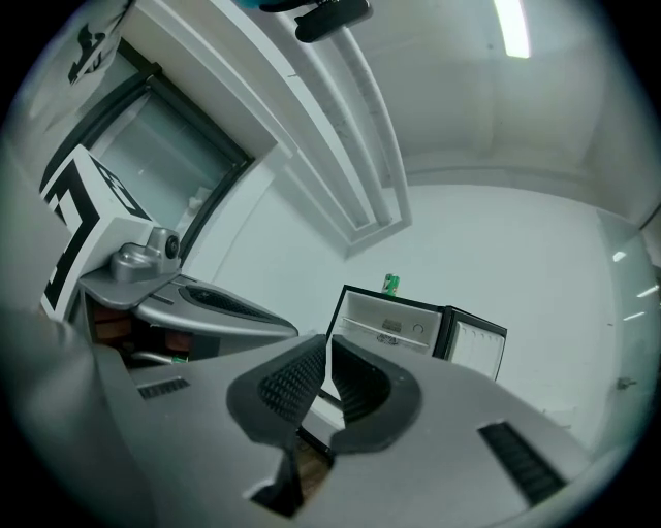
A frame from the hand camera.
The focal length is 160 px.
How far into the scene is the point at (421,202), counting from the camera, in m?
1.378 m
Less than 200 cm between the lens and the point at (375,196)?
yes
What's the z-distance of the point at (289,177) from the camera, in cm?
96.7 cm
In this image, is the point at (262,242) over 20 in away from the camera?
yes
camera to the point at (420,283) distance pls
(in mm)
1048 mm
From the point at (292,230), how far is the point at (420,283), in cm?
98.6 cm
